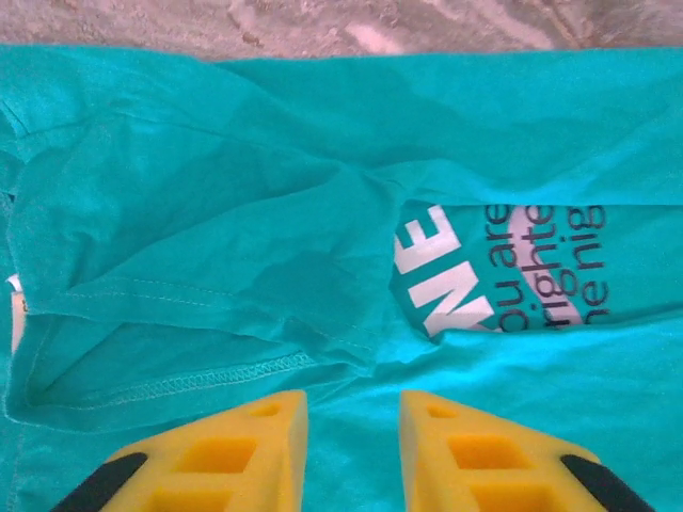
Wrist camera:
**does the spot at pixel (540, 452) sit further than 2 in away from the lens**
Yep.

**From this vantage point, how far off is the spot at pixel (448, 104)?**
20.3 cm or so.

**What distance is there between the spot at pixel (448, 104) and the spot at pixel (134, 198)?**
They're about 15.2 cm apart.

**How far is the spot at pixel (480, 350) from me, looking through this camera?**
Close to 18.6 cm.

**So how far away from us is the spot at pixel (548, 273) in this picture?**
Estimated at 19.9 cm.

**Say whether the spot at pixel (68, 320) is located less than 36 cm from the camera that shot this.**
Yep.

